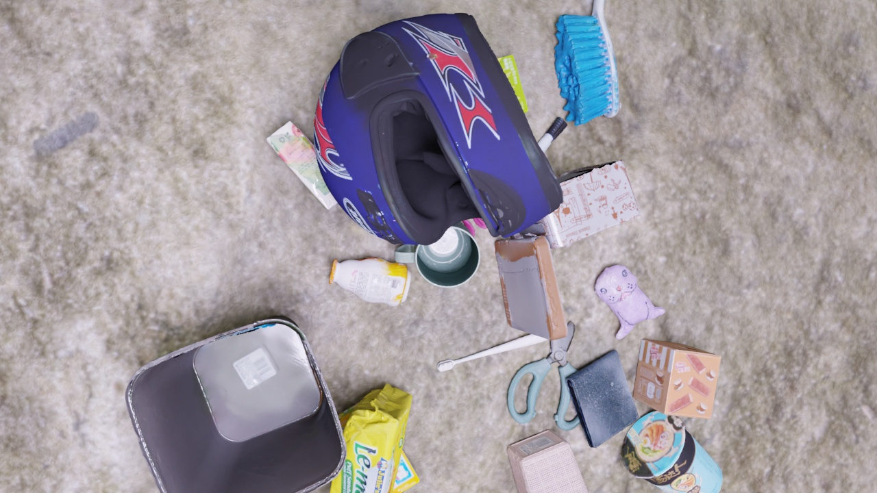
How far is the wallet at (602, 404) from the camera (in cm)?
94.7
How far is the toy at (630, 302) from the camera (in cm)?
94.7
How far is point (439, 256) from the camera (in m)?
0.81
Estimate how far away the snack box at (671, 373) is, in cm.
93.7
